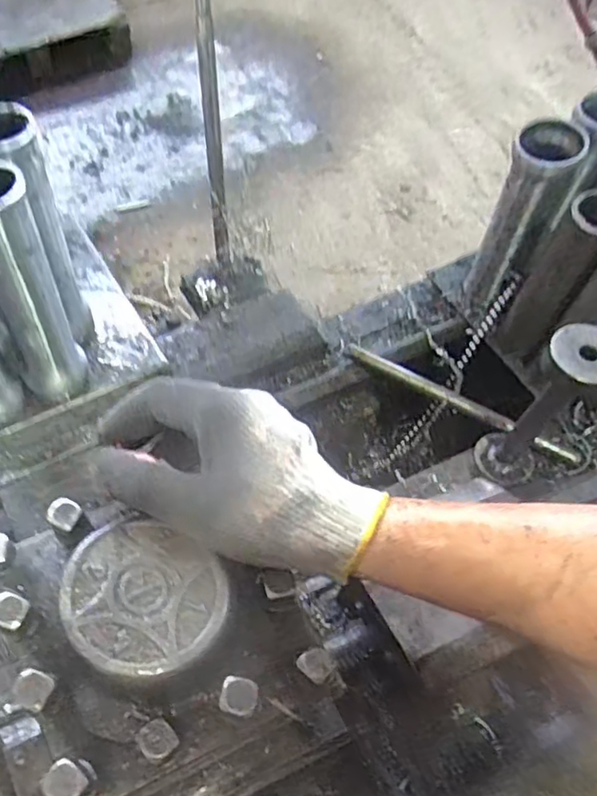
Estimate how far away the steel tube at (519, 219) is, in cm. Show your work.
Edge pixels: (545, 118), (475, 319)
Physical size ~ 21.1 cm
Size in the image = sqrt((545 - 475)**2 + (319 - 118)**2) = 213 px
Focal length ~ 620 px
Distance from the camera = focal length * physical size / size in the image = 620 * 21.1 / 213 = 61.4 cm
